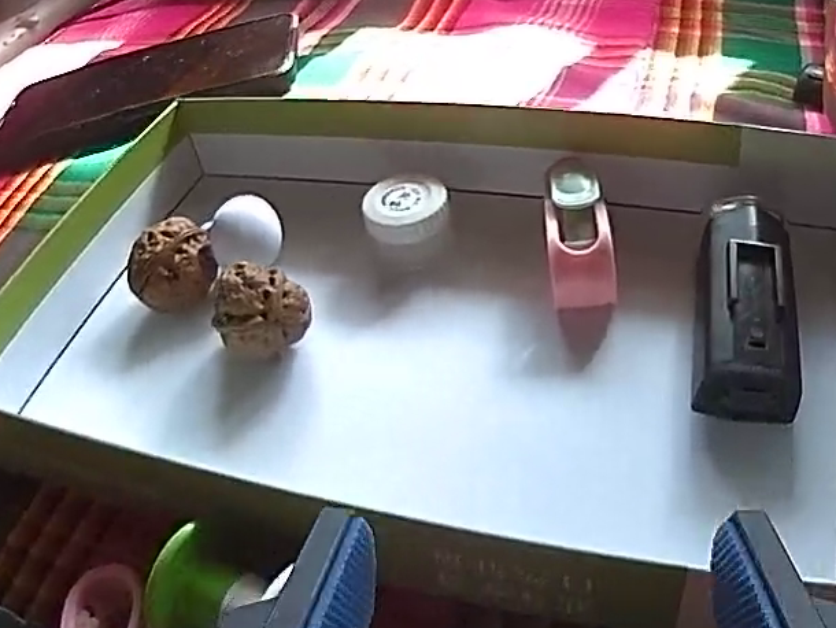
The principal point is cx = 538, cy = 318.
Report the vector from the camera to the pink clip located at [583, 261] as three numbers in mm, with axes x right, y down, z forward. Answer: [13, -15, 228]
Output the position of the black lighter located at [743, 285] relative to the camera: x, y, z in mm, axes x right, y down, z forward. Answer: [54, -8, 212]
